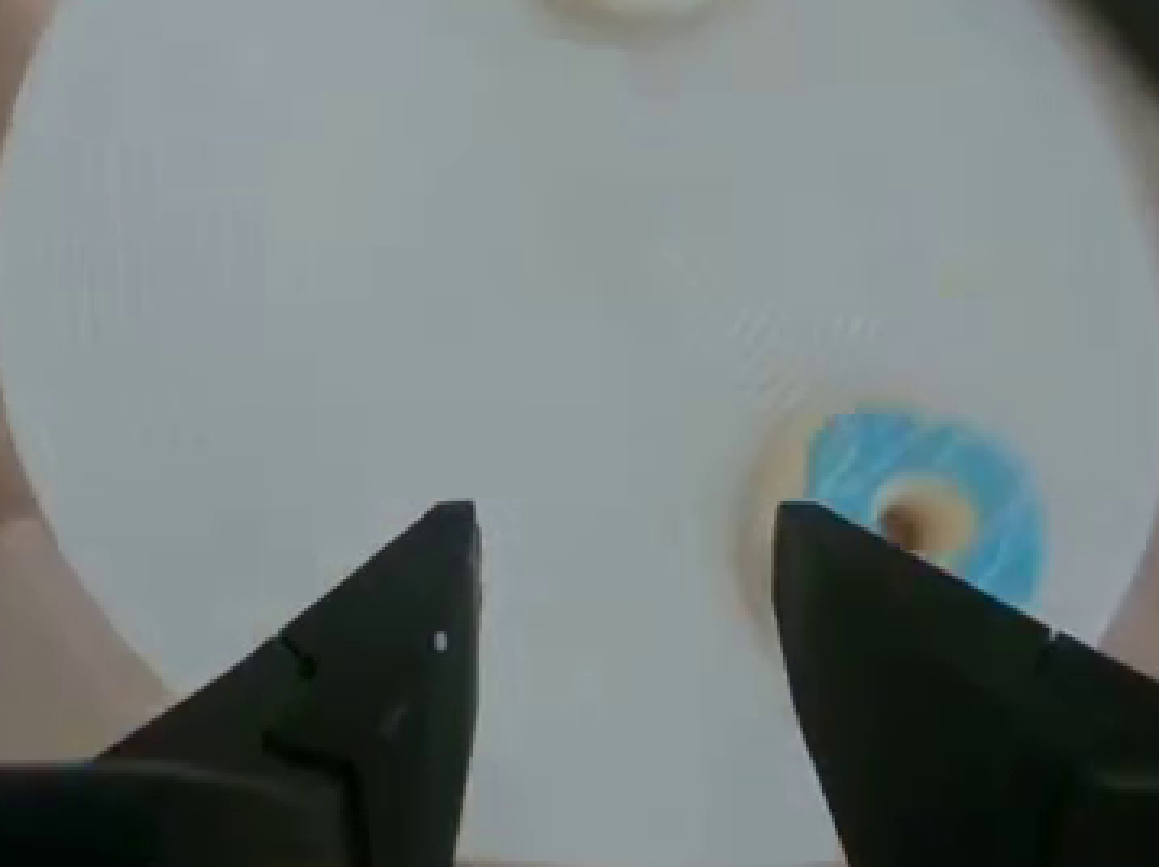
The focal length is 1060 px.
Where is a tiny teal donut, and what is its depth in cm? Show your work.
Position in the image: (895, 457)
Endpoints: (820, 426), (1044, 544)
Size in the image = √((1044 − 820)² + (544 − 426)²) = 253 px
True size ≈ 7.0 cm
Distance = focal length × true size ÷ size in the image = 1060 × 7.0 ÷ 253 = 29.3 cm
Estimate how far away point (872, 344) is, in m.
0.332
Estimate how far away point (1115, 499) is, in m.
0.330
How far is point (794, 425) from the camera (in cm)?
31.9
